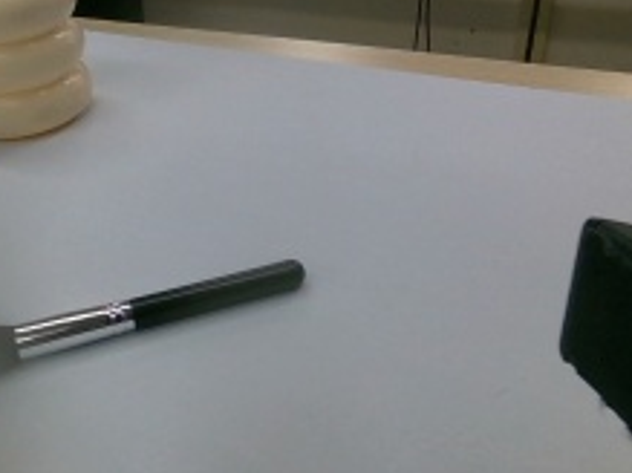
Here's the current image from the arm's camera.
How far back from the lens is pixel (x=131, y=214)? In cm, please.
About 31.2cm

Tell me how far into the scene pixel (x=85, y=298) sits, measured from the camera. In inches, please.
About 10.2in

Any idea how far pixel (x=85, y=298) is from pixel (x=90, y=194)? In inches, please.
About 3.5in

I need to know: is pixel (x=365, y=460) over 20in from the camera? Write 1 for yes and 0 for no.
0

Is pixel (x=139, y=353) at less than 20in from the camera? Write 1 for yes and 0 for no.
1

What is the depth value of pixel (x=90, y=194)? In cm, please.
About 32.8cm

